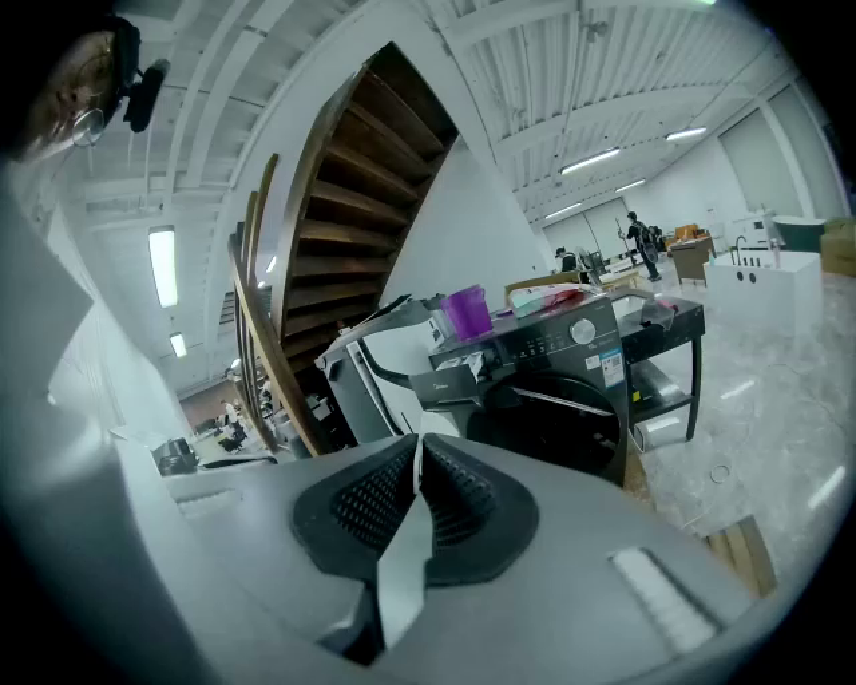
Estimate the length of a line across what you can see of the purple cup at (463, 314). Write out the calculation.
Real size: about 14.8 cm
Edge pixels: (448, 320), (487, 307)
Size in the image = sqrt((487 - 448)^2 + (320 - 307)^2) = 41 px
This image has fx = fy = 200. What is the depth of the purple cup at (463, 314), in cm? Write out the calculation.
Distance from the camera = focal length * real size / size in the image = 200 * 14.8 / 41 = 72.2 cm
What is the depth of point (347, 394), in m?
1.054
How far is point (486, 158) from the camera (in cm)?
178.2
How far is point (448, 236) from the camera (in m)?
1.913
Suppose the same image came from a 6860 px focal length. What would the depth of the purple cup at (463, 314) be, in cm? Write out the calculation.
Distance from the camera = focal length * real size / size in the image = 6860 * 14.8 / 41 = 2476.3 cm
